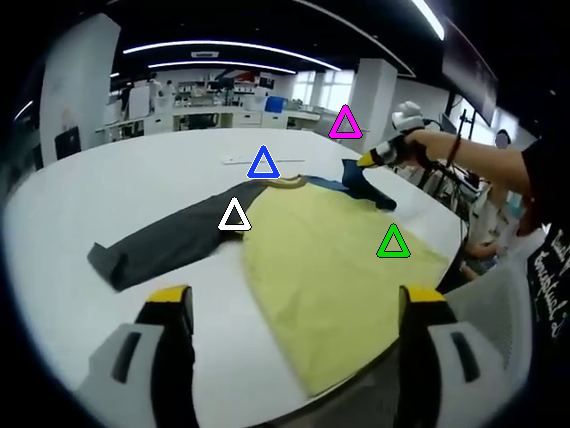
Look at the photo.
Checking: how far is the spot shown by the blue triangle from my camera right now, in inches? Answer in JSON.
{"result_in": 23.7}

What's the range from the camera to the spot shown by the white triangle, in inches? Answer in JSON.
{"result_in": 13.2}

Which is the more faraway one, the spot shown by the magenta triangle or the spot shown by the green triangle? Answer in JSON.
{"result": "spot shown by the magenta triangle"}

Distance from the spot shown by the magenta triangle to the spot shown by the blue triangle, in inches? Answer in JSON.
{"result_in": 98.9}

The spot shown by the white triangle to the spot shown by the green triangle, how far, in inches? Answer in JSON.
{"result_in": 12.7}

